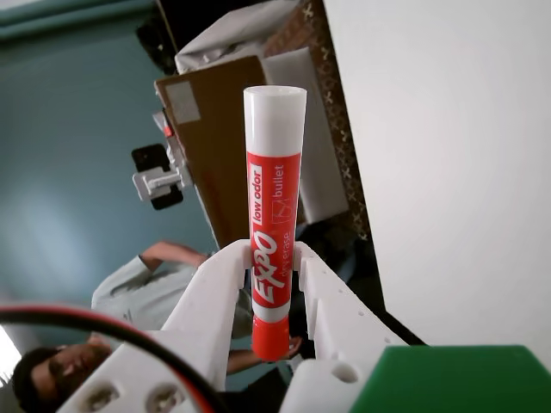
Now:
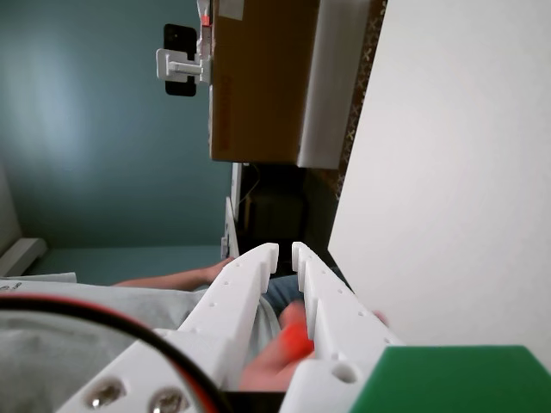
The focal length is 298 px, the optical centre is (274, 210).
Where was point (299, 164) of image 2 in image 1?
[309, 221]
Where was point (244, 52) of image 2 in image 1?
[214, 143]
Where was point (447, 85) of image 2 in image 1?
[451, 109]
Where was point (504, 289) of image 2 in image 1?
out of view
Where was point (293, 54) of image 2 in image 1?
hidden
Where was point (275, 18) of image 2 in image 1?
[230, 104]
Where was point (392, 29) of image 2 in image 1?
[354, 74]
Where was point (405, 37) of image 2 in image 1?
[373, 77]
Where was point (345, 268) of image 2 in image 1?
[417, 329]
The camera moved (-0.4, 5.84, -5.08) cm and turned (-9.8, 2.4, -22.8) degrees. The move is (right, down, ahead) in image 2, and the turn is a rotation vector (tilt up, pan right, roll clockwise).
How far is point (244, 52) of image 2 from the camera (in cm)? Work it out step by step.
Match in image 1: (214, 143)
Lens distortion: small
Corrected for the turn = (214, 143) rotated by (9.8, -2.4, 22.8) degrees = (240, 65)
Shift in y = 65 - 52 = 13 px
Pixels from centre = 65 - 210 = -145 px
Depth = (focal length · move down - pixels from centre · move ahead) / shift = (298 · 5.84 - (-145) · (-5.08)) / 13 = (1740.32 - 736.6) / 13 = 1003.72 / 13 = 77.2 cm
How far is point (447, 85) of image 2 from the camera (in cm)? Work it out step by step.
Match in image 1: (451, 109)
Lens distortion: small
Corrected for the turn = (451, 109) rotated by (9.8, -2.4, 22.8) degrees = (479, 132)
Shift in y = 132 - 85 = 47 px
Pixels from centre = 132 - 210 = -78 px
Depth = (focal length · move down - pixels from centre · move ahead) / shift = (298 · 5.84 - (-78) · (-5.08)) / 47 = (1740.32 - 396.24) / 47 = 1344.08 / 47 = 28.6 cm
